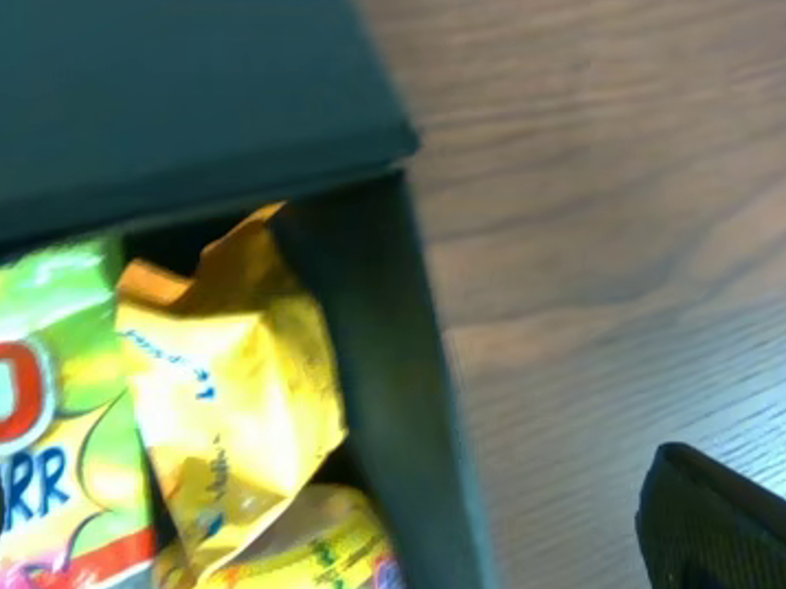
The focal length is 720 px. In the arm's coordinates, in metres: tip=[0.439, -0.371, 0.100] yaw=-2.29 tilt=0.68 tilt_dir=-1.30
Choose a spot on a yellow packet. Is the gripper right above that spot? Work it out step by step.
Yellow packet: pixel (225, 332)
Where the gripper would land: (189, 411)
Gap right in the image ≈ 0.005 m
Gap up in the image ≈ 0.016 m
Image right, in the arm's axes = (cos(yaw), sin(yaw)) = (cos(-2.29), sin(-2.29)) = (-0.659, -0.752)
Image up, in the arm's axes = (-sin(yaw), cos(yaw)) = (0.752, -0.659)
Move = gap right × image right + gap up × image up = 0.005 × (-0.659, -0.752) + 0.016 × (0.752, -0.659) = (0.009, -0.014) m
Goal = tip + move = (0.439, -0.371) + (0.009, -0.014) = (0.448, -0.385) m
Length of the move = √(0.009² + (-0.014)²) = 0.017 m
Lined up (within 0.02 m)? 0.017 < 0.02, so yes
